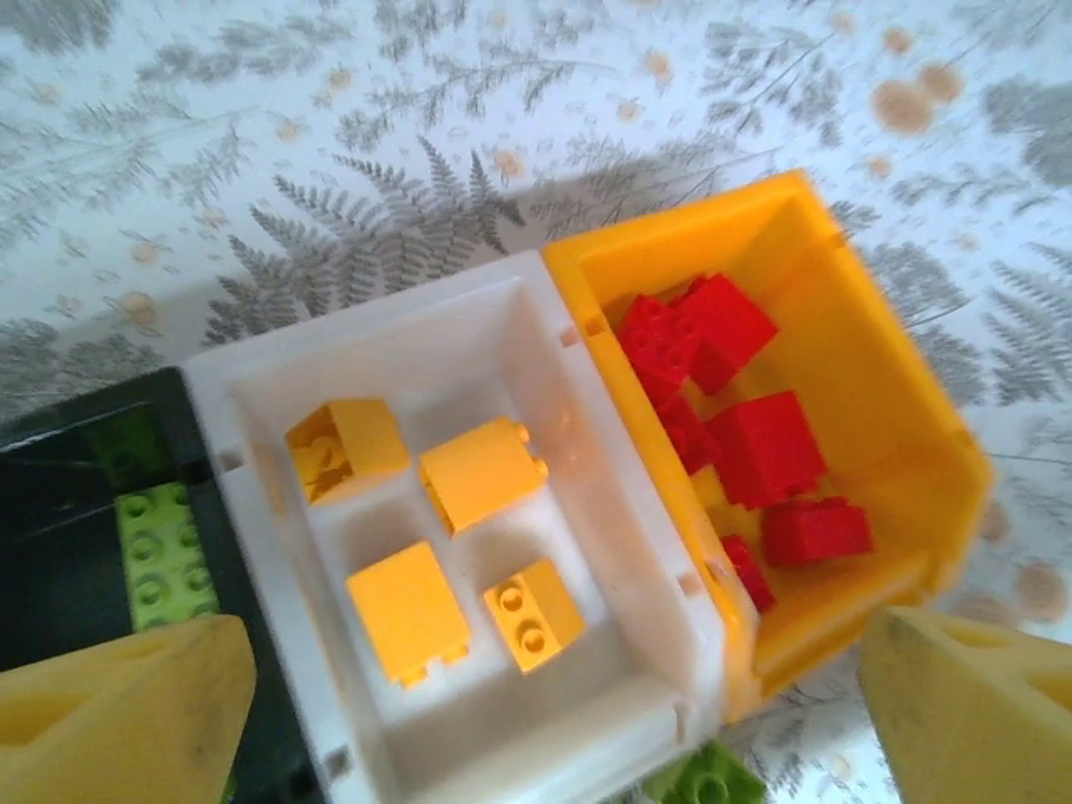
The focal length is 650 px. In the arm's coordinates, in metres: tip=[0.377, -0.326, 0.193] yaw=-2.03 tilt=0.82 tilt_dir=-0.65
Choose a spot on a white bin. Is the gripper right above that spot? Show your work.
White bin: at (628, 553)
Spot straight below the gripper: (471, 643)
Error right in the image ≈ 0.052 m
Error up in the image ≈ 0.029 m
Image right, in the arm's axes = (cos(yaw), sin(yaw)) = (cos(-2.03), sin(-2.03)) = (-0.443, -0.896)
Image up, in the arm's axes = (-sin(yaw), cos(yaw)) = (0.896, -0.443)
Move = error right * image right + error up * image up = 0.052 * (-0.443, -0.896) + 0.029 * (0.896, -0.443) = (0.003, -0.059) m
Target = tip + move = (0.377, -0.326) + (0.003, -0.059) = (0.380, -0.385) m
Length of the move = sqrt(0.003^2 + (-0.059)^2) = 0.059 m
Lined up (within 0.02 m)? 0.059 >= 0.02, so no
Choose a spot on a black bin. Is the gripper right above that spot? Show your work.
Black bin: at (67, 553)
Spot straight below the gripper: (471, 643)
Error right in the image ≈ -0.148 m
Error up in the image ≈ 0.033 m
Image right, in the arm's axes = (cos(yaw), sin(yaw)) = (cos(-2.03), sin(-2.03)) = (-0.443, -0.896)
Image up, in the arm's axes = (-sin(yaw), cos(yaw)) = (0.896, -0.443)
Move = error right * image right + error up * image up = -0.148 * (-0.443, -0.896) + 0.033 * (0.896, -0.443) = (0.095, 0.118) m
Target = tip + move = (0.377, -0.326) + (0.095, 0.118) = (0.472, -0.208) m
Length of the move = sqrt(0.095^2 + 0.118^2) = 0.151 m
Lined up (within 0.02 m)? 0.151 >= 0.02, so no
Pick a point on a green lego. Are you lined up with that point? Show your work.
Green lego: at (159, 540)
Spot straight below the gripper: (471, 643)
Error right in the image ≈ -0.113 m
Error up in the image ≈ 0.037 m
Image right, in the arm's axes = (cos(yaw), sin(yaw)) = (cos(-2.03), sin(-2.03)) = (-0.443, -0.896)
Image up, in the arm's axes = (-sin(yaw), cos(yaw)) = (0.896, -0.443)
Move = error right * image right + error up * image up = -0.113 * (-0.443, -0.896) + 0.037 * (0.896, -0.443) = (0.083, 0.085) m
Target = tip + move = (0.377, -0.326) + (0.083, 0.085) = (0.460, -0.241) m
Length of the move = sqrt(0.083^2 + 0.085^2) = 0.119 m
Lined up (within 0.02 m)? 0.119 >= 0.02, so no
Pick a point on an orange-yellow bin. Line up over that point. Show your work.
Orange-yellow bin: at (871, 369)
Spot straight below the gripper: (471, 643)
Error right in the image ≈ 0.152 m
Error up in the image ≈ 0.100 m
Image right, in the arm's axes = (cos(yaw), sin(yaw)) = (cos(-2.03), sin(-2.03)) = (-0.443, -0.896)
Image up, in the arm's axes = (-sin(yaw), cos(yaw)) = (0.896, -0.443)
Move = error right * image right + error up * image up = 0.152 * (-0.443, -0.896) + 0.100 * (0.896, -0.443) = (0.022, -0.180) m
Target = tip + move = (0.377, -0.326) + (0.022, -0.180) = (0.399, -0.506) m
Length of the move = sqrt(0.022^2 + (-0.180)^2) = 0.181 m
Lined up before moving (within 0.02 m)? 0.181 >= 0.02, so no
